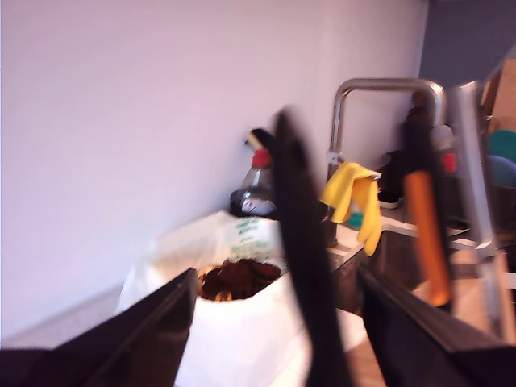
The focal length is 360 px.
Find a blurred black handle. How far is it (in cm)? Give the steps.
Position in the image: (302, 267)
Endpoints: (284, 254), (326, 246)
Apparent size = sqrt((326 - 284)^2 + (254 - 246)^2) = 43 px
Real size ≈ 1.6 cm
Depth = focal length * real size / apparent size = 360 * 1.6 / 43 = 13.4 cm
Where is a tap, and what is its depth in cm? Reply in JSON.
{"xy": [379, 84], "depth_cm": 71.6}
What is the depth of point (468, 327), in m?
0.087
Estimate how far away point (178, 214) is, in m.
0.603
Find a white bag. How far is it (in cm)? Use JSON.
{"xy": [235, 323], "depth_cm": 38.0}
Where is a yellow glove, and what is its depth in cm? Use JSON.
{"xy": [355, 197], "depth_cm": 75.8}
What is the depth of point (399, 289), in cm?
10.8
